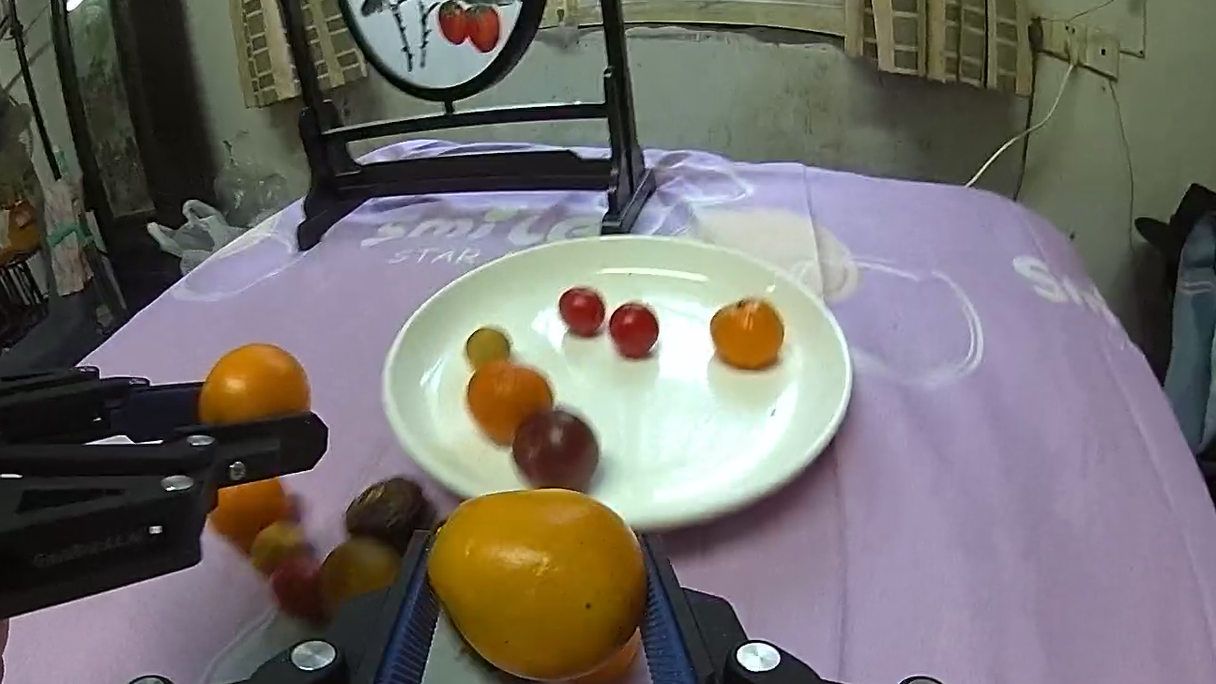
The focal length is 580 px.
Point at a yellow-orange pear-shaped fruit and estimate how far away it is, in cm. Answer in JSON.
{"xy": [540, 584], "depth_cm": 9.3}
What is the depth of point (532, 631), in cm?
9.2
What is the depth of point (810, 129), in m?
0.920
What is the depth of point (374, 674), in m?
0.074
